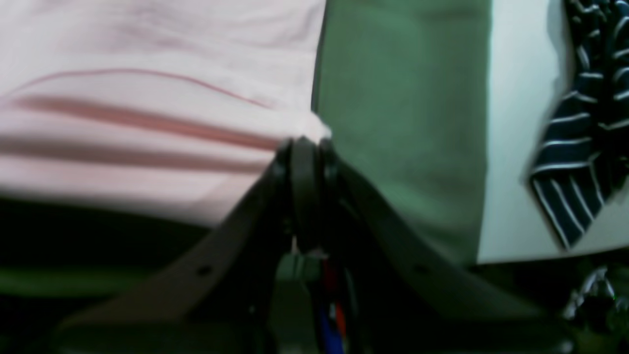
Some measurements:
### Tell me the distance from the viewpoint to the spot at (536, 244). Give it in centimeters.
28.5 centimetres

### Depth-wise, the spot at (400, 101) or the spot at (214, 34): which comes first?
The spot at (214, 34)

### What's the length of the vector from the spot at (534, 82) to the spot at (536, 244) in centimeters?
17.6 centimetres

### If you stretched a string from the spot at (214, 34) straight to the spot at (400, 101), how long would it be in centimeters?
16.7 centimetres

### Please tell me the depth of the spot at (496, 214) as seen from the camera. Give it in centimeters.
27.4 centimetres

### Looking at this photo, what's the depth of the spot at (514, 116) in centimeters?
28.5 centimetres

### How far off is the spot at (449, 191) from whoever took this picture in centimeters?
25.7 centimetres

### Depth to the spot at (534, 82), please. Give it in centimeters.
29.4 centimetres

